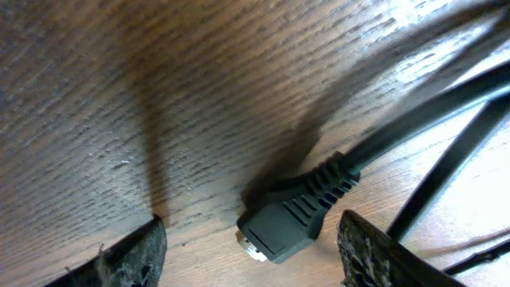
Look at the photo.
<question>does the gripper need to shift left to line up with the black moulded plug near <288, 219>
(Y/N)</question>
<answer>N.</answer>
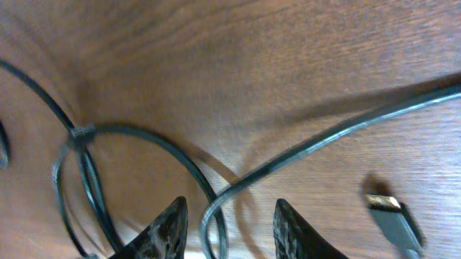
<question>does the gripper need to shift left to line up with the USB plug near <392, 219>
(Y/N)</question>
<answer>N.</answer>
